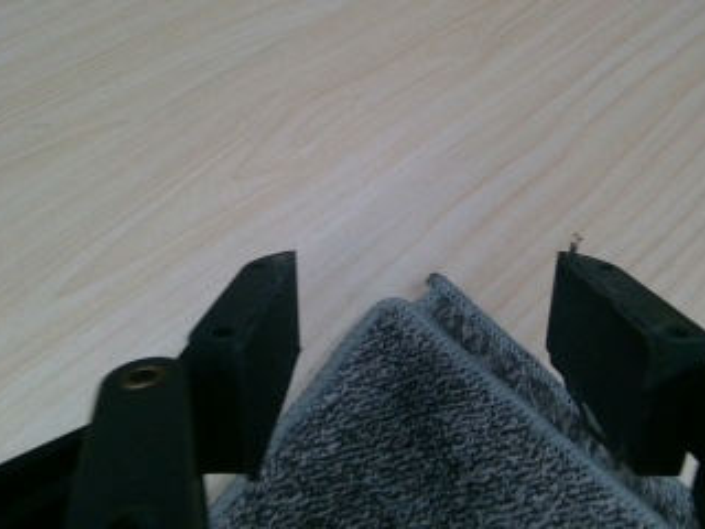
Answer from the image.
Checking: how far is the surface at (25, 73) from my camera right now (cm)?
The surface at (25, 73) has a depth from the camera of 21.5 centimeters.
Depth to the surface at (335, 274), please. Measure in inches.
The camera is separated from the surface at (335, 274) by 6.7 inches.
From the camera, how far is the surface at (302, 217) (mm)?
The camera is separated from the surface at (302, 217) by 180 millimeters.
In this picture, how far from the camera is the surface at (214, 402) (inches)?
Relative to the camera, the surface at (214, 402) sits at a depth of 2.9 inches.
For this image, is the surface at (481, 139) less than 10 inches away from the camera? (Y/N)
Y
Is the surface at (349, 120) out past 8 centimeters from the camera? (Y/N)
Y
